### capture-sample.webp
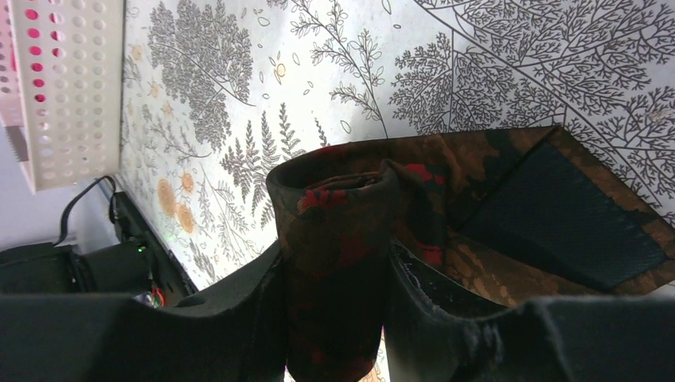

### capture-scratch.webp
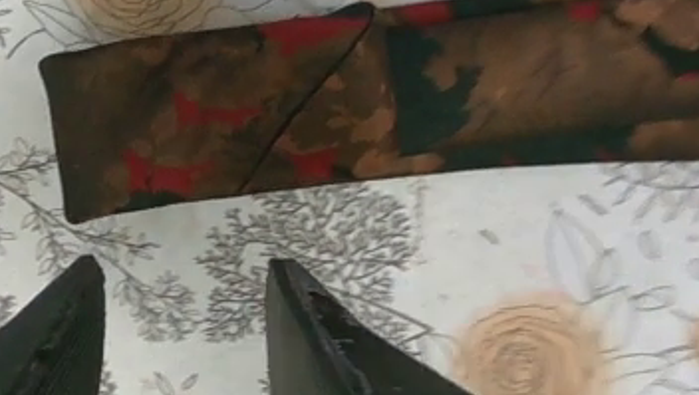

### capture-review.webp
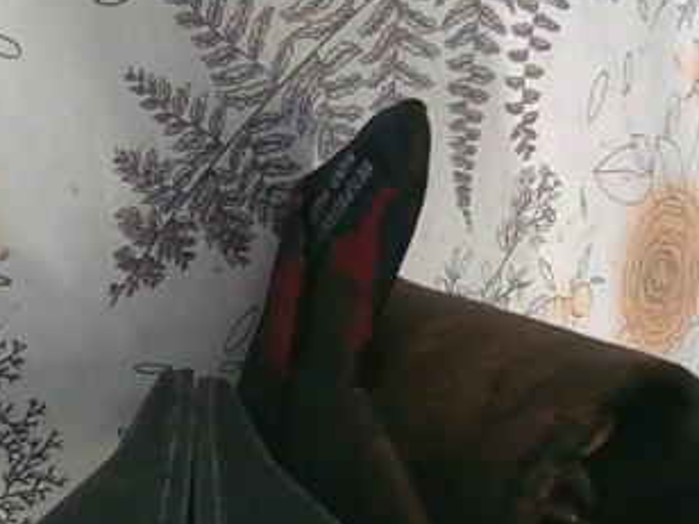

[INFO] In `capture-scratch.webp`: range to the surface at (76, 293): 4.8 inches.
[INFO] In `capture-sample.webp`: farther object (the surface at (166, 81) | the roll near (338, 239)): The surface at (166, 81).
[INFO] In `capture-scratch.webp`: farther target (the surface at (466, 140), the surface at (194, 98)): The surface at (466, 140).
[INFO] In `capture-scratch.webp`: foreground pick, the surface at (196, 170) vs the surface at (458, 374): The surface at (196, 170).
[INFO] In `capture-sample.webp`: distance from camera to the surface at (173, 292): 14.3 inches.
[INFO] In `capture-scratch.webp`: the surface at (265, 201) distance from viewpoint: 8.8 inches.
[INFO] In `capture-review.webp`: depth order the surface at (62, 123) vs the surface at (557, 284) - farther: The surface at (557, 284).
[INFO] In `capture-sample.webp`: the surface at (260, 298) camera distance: 3.1 inches.
